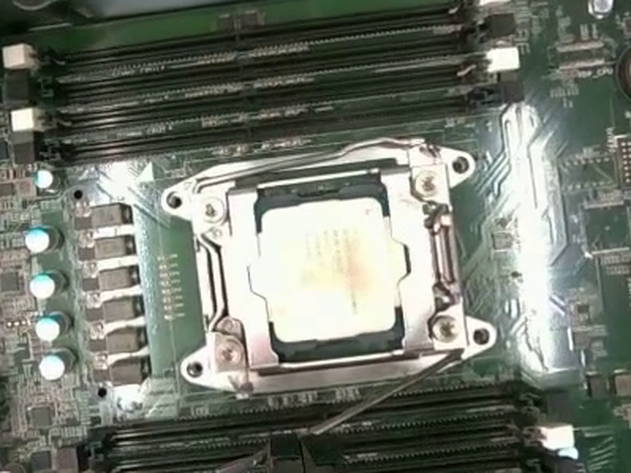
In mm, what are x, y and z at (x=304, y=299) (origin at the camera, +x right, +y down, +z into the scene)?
(-4, 20, 200)

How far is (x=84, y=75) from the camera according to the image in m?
0.200

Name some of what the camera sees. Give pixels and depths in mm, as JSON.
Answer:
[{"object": "cpu cover", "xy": [236, 250], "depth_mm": 200}]

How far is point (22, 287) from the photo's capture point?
0.202 m

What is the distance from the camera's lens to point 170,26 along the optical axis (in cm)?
20.2

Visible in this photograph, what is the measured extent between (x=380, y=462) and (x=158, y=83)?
0.143 m

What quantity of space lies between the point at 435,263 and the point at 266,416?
0.074 metres

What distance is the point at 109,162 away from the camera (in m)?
0.203

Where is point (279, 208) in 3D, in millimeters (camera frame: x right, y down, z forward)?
(-12, -9, 200)

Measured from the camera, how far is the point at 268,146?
0.205m

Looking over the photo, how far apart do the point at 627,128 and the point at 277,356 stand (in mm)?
136

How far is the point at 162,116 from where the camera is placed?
0.202 metres

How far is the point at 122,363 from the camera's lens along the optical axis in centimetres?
19.9

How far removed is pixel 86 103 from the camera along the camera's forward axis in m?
0.200

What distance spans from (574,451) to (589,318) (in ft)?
0.138
